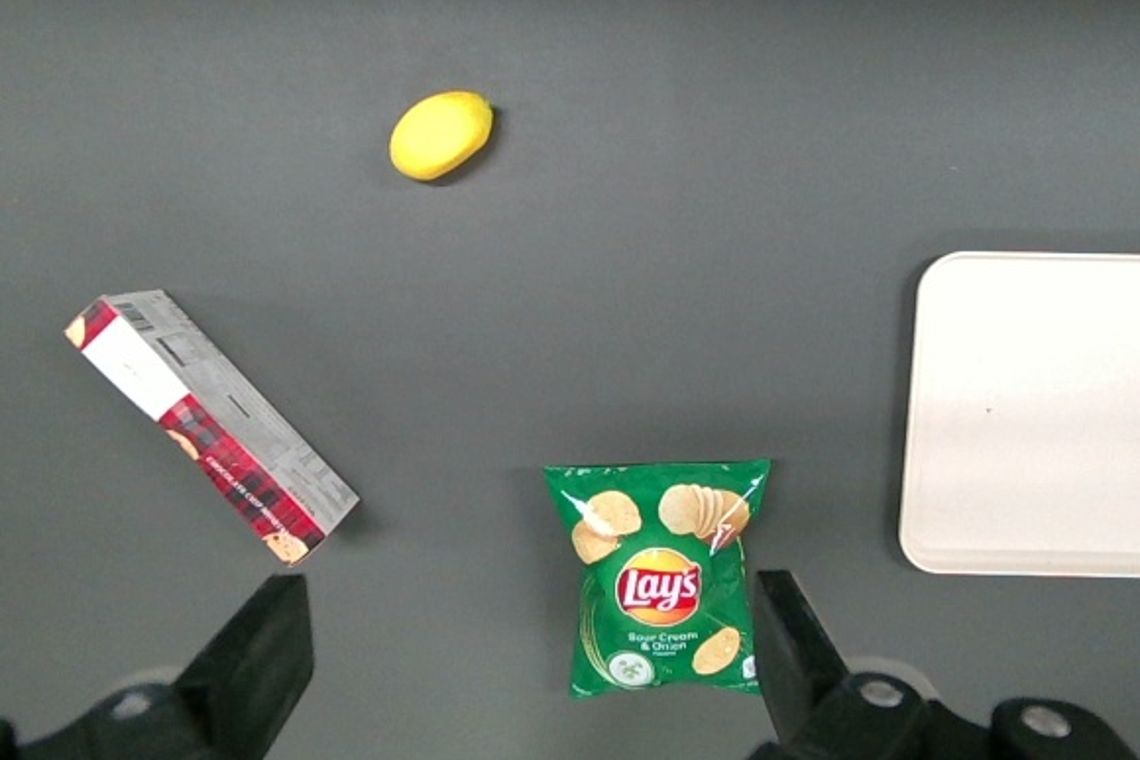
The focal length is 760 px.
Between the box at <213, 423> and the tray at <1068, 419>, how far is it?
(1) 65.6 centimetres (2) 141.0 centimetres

1

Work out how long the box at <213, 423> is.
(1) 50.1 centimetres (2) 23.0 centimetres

2

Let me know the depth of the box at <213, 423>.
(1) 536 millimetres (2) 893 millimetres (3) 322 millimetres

1

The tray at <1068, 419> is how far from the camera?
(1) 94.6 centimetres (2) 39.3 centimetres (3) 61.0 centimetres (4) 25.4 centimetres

3

